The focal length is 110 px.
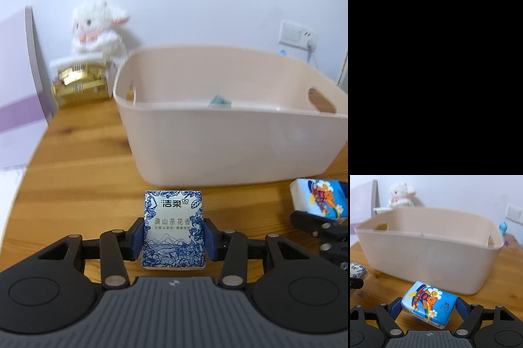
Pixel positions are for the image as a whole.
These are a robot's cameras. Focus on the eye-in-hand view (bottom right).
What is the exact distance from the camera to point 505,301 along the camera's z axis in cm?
20.1

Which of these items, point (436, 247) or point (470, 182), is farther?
point (470, 182)

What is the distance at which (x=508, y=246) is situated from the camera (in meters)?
0.414

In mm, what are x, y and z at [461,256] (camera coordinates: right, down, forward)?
(34, -8, 154)

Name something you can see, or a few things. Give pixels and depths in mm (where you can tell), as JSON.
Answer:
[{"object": "bin", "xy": [430, 261], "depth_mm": 175}, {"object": "wall socket", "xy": [518, 214]}, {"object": "blue cartoon-bear tissue pack", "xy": [430, 304], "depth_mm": 115}]

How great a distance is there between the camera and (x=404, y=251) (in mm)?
177

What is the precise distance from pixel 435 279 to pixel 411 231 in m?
0.237

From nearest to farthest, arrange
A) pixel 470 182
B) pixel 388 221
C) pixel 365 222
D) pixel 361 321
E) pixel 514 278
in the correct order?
pixel 361 321
pixel 365 222
pixel 514 278
pixel 388 221
pixel 470 182

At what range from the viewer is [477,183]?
0.465m

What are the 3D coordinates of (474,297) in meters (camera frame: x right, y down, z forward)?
(0.078, 0.071, 0.210)

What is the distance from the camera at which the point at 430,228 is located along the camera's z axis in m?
0.354

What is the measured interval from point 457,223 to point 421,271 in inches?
7.97

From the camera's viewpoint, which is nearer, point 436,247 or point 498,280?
point 436,247

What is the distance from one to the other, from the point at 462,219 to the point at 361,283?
0.983 feet

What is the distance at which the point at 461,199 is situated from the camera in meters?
0.545

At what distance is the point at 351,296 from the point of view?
18.9 cm

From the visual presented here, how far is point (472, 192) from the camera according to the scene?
0.503 meters

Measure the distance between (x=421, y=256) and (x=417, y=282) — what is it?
0.048 m
